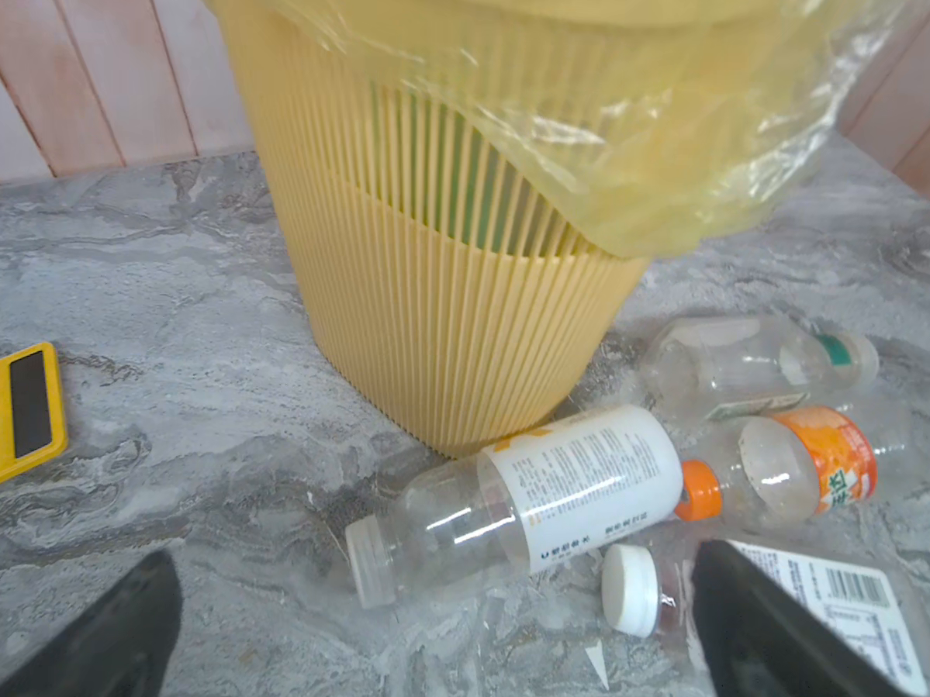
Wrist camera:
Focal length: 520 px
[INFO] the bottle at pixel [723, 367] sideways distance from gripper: 17.9 cm to the right
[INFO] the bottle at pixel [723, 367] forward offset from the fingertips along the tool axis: 20.5 cm
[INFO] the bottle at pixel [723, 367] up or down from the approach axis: down
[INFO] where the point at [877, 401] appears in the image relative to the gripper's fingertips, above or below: above
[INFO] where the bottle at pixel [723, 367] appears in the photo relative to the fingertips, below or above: above
